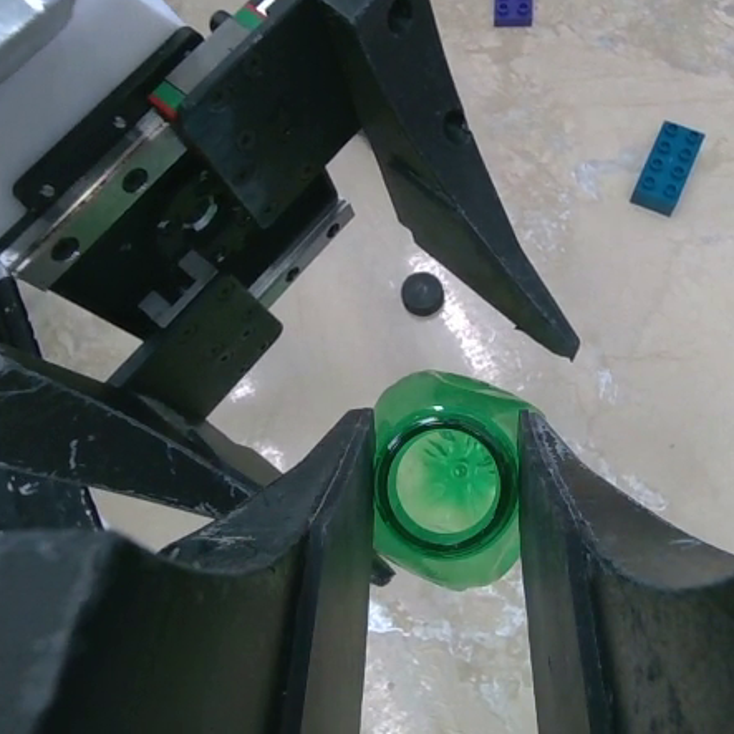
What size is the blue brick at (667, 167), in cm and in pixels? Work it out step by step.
Real size ≈ 6.8 cm
Edges: (650, 209), (685, 126)
Size in pixels = √((685 − 650)² + (209 − 126)²) = 90 px
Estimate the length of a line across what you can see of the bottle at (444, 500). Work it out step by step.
Real size ≈ 5.3 cm
Edges: (435, 583), (459, 376)
Size in pixels = √((459 − 435)² + (583 − 376)²) = 208 px
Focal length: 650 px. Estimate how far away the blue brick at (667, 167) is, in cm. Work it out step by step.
Depth = focal length × real size / size in pixels = 650 × 6.8 / 90 = 49.1 cm
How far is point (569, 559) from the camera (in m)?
0.09
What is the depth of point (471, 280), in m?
0.21
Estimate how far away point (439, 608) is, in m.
0.41
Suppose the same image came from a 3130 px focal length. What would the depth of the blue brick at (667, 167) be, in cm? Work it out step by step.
Depth = focal length × real size / size in pixels = 3130 × 6.8 / 90 = 236.5 cm
